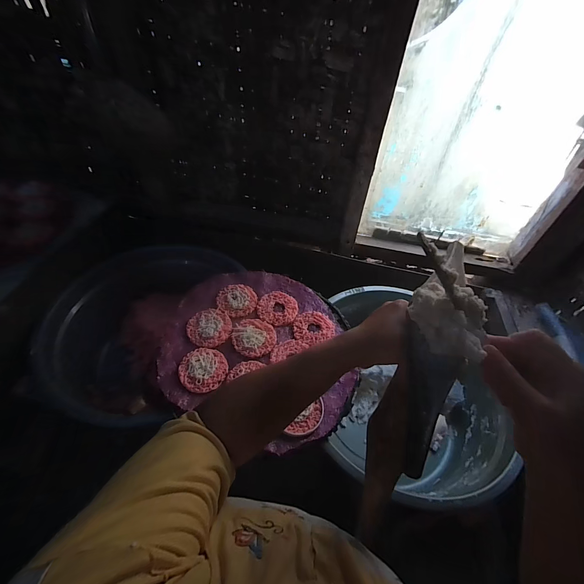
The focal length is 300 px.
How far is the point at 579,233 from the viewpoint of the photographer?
697 mm

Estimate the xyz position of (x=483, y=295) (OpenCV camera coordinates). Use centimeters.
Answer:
(44.9, 0.8, 69.2)

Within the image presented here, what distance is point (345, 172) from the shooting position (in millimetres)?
753

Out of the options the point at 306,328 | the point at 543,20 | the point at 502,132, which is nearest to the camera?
the point at 306,328

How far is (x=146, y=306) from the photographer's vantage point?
0.755 m

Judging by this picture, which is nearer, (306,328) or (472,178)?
(306,328)

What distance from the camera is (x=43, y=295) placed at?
21.77 inches

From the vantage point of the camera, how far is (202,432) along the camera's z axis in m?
0.284

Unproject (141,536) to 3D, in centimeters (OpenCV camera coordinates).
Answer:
(-9.1, 14.9, 18.0)

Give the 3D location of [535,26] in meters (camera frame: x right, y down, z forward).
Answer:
(1.094, -1.195, 1.327)

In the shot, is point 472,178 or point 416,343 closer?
point 416,343

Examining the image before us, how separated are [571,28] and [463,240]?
51.92 inches

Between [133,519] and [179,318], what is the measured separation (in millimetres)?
392

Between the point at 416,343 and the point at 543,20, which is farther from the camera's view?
the point at 543,20

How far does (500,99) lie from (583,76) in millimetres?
332

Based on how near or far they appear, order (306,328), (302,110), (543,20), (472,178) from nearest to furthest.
(306,328)
(302,110)
(543,20)
(472,178)

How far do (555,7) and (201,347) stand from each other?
6.427ft

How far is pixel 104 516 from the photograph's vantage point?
191mm

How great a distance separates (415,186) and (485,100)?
23.40 inches

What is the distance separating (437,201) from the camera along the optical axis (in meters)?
2.150

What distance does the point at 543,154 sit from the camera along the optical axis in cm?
166.5

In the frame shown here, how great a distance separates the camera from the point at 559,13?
125.1cm

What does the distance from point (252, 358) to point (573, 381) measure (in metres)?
0.420
